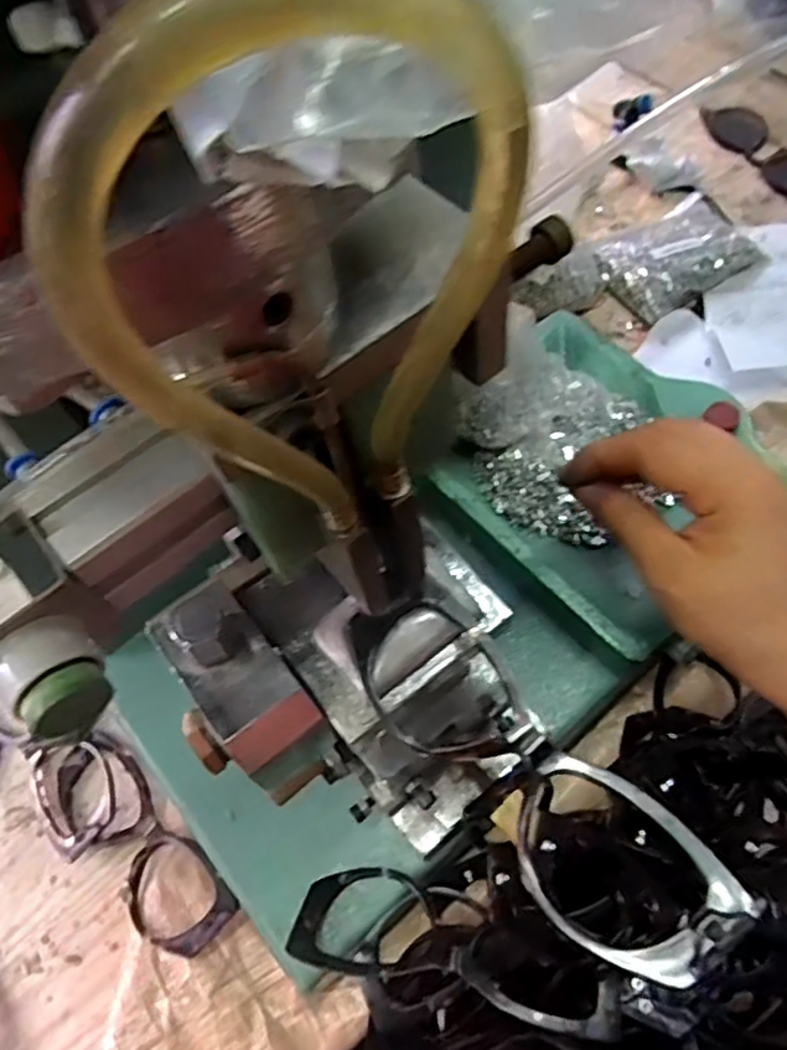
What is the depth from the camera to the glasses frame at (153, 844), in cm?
40.4
